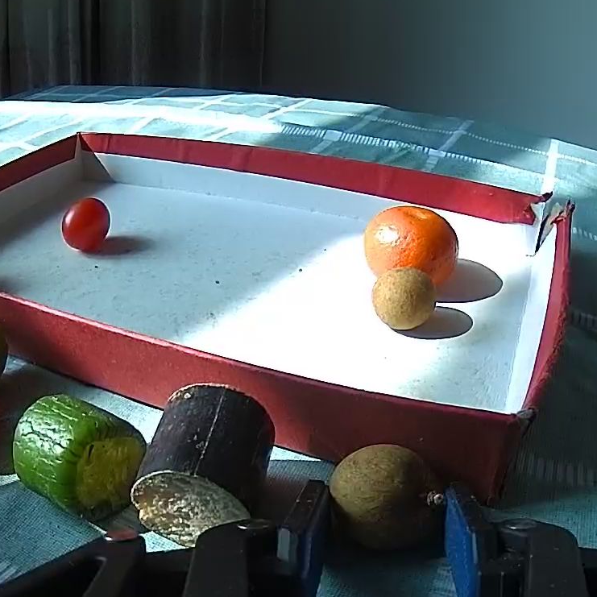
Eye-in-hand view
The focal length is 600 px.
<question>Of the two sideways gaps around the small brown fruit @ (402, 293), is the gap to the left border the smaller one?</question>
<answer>no</answer>
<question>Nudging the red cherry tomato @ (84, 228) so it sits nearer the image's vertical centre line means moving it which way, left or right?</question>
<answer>right</answer>
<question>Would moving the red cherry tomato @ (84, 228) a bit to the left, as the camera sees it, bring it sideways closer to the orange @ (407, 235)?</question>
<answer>no</answer>
